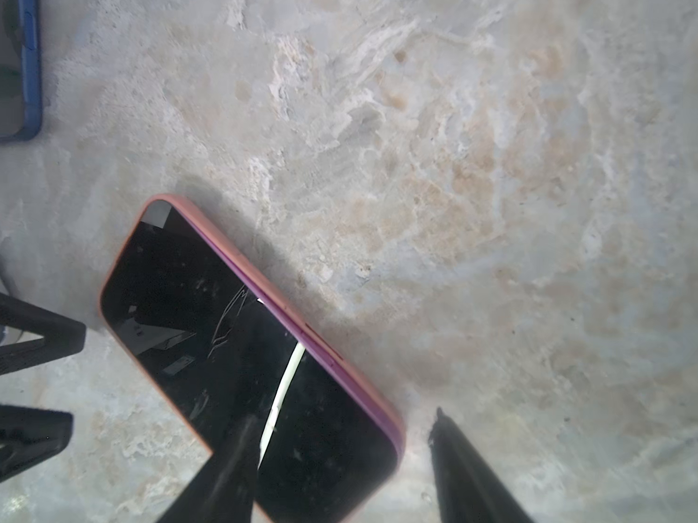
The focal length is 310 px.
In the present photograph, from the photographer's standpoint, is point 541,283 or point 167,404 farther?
point 167,404

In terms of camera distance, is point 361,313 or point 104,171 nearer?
point 361,313

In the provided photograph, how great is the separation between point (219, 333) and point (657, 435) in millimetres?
169

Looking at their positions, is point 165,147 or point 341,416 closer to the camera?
point 341,416

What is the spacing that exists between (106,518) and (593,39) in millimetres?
307

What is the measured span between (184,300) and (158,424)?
7.1cm

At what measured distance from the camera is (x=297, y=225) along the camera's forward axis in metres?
0.14

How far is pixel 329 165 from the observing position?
0.14m

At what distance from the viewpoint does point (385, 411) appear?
124mm

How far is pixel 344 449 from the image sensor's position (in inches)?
4.84

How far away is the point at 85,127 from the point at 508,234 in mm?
212

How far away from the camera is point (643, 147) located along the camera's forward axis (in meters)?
0.11

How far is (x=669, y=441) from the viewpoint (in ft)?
0.38

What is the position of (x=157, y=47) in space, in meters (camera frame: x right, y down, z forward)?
(-0.094, -0.099, 0.151)

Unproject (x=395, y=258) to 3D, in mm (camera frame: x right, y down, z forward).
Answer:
(19, -1, 132)

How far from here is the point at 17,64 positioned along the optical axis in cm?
16.0

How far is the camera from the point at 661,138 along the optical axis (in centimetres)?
11.0

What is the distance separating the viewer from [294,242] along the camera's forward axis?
0.463ft

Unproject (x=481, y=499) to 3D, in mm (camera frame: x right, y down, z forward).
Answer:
(26, 44, 63)

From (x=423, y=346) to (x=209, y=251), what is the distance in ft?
0.32
